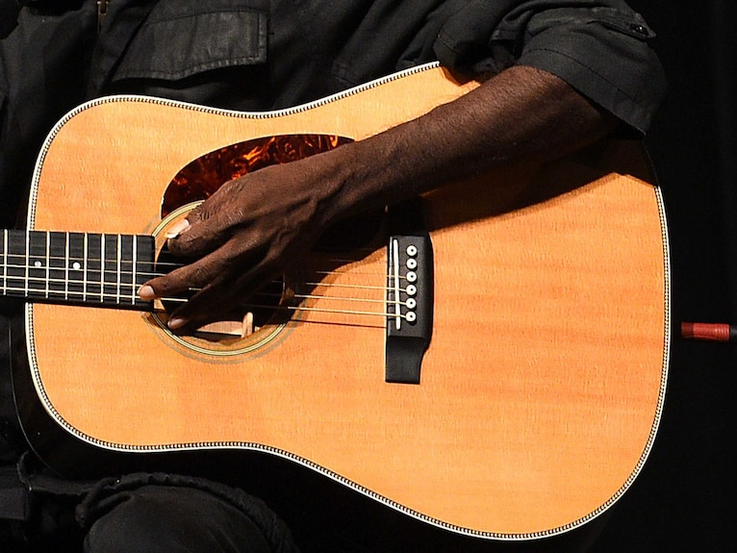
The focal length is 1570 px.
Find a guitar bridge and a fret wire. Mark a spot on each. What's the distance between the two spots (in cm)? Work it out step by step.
Guitar bridge: at (409, 307), depth ≈ 128.1 cm
Fret wire: at (118, 270), depth ≈ 124.5 cm
Gap in the image plane ≈ 23.2 cm
Depth gap = 128.1 − 124.5 = 3.6 cm
Straight-line distance = √(gap in the image plane² + depth gap²) = √(23.2² + 3.6²) = 23.5 cm
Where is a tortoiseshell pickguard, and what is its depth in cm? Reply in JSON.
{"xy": [241, 163], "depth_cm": 128.7}
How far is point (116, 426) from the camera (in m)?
1.240
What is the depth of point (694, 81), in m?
1.683
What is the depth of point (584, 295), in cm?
130.7
